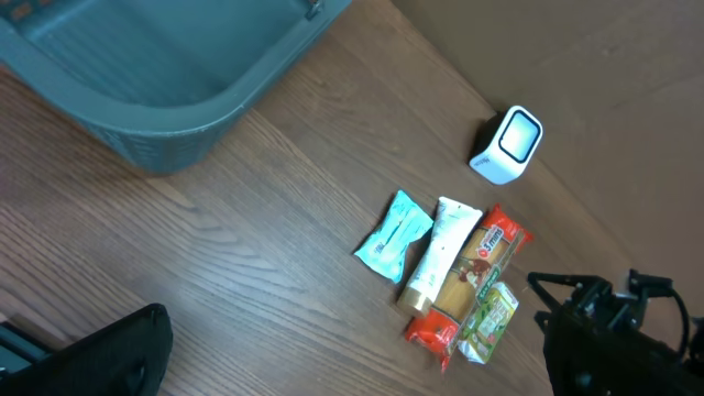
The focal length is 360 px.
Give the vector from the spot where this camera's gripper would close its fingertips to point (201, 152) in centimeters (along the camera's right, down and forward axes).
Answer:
(-17.5, -8.8, 31.8)

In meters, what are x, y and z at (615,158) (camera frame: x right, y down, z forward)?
(0.513, -0.079, 0.693)

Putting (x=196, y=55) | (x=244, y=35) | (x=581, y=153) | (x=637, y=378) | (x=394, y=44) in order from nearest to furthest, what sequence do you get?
(x=637, y=378) < (x=196, y=55) < (x=244, y=35) < (x=394, y=44) < (x=581, y=153)

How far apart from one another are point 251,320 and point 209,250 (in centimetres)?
10.5

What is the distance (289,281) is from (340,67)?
35.9 centimetres

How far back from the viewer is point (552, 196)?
0.780m

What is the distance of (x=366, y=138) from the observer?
0.596m

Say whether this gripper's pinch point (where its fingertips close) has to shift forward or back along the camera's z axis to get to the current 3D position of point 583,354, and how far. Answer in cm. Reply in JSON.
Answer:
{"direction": "back", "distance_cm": 2.6}

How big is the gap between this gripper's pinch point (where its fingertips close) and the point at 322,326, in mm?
428

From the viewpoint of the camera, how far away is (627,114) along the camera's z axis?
623 millimetres

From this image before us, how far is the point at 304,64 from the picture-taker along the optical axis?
1.882 feet

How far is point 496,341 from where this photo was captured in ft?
1.935

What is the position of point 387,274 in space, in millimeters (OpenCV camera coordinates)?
(52, 113, 540)

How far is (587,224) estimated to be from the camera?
813 millimetres

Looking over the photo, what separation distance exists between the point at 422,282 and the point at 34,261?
47.2cm

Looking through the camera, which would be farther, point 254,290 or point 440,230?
point 440,230

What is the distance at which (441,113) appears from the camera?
68.5cm

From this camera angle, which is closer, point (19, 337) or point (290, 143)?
point (19, 337)

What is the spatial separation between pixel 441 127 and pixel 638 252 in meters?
0.589

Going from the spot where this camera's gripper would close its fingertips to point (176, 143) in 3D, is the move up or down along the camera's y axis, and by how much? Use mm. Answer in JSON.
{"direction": "up", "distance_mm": 81}

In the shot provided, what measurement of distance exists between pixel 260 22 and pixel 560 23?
0.483 meters

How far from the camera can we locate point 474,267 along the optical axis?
58.6 centimetres

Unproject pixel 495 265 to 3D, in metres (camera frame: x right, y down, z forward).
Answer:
(0.235, 0.110, 0.591)

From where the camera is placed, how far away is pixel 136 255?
0.417 meters

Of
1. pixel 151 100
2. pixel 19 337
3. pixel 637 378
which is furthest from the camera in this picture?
pixel 151 100

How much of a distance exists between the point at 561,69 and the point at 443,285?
1.422 feet

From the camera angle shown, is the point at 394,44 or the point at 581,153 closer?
the point at 394,44
